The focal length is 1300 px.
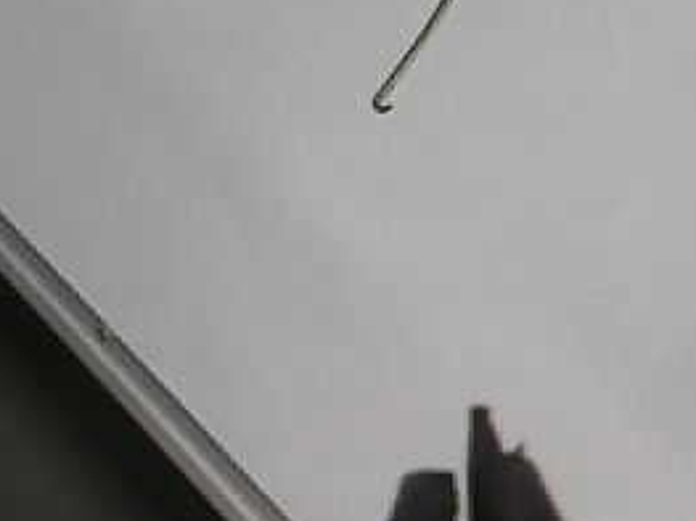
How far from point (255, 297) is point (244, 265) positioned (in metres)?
0.012

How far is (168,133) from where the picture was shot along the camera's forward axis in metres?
0.467

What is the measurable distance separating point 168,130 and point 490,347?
0.486 ft

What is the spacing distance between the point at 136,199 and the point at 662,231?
205mm

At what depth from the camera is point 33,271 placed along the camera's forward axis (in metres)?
0.510

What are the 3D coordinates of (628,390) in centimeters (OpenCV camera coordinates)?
(8.0, 3.7, 36.7)

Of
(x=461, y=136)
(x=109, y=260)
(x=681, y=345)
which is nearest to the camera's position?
(x=681, y=345)

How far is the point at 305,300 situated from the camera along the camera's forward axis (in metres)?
0.437

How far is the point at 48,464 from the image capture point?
120.5cm

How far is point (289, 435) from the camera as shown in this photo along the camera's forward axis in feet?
1.465

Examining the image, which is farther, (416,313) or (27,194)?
(27,194)

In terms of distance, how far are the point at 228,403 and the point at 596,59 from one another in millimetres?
182

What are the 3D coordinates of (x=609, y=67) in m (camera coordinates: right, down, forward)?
(0.075, -0.055, 0.366)

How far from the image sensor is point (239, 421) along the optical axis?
0.460 metres

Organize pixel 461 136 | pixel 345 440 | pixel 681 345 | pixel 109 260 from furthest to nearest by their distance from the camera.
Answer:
pixel 109 260 > pixel 345 440 > pixel 461 136 > pixel 681 345

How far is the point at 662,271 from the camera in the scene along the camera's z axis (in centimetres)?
35.9

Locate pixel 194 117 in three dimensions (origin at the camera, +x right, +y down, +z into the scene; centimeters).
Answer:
(-5.3, -5.0, 46.0)

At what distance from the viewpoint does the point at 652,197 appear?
359mm

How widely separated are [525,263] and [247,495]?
14.1 centimetres

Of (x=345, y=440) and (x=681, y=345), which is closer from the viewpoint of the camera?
(x=681, y=345)

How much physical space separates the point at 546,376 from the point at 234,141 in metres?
0.140

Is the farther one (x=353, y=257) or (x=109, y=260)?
(x=109, y=260)

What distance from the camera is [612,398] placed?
37.0cm
